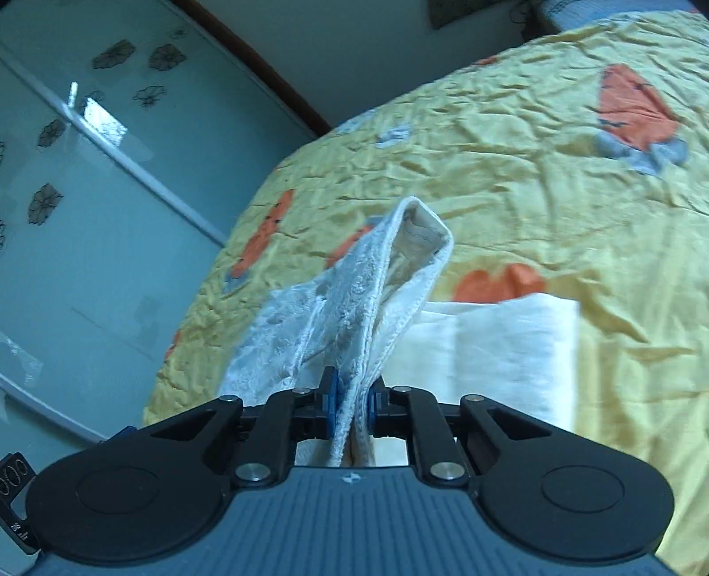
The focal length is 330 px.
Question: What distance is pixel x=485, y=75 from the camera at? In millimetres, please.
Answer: 412mm

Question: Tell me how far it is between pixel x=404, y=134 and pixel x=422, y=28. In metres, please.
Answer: 0.94m

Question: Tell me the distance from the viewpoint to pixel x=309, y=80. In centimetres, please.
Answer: 131cm

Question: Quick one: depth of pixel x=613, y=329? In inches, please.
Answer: 6in

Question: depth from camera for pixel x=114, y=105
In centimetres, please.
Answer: 80cm

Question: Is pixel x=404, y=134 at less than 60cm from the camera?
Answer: yes

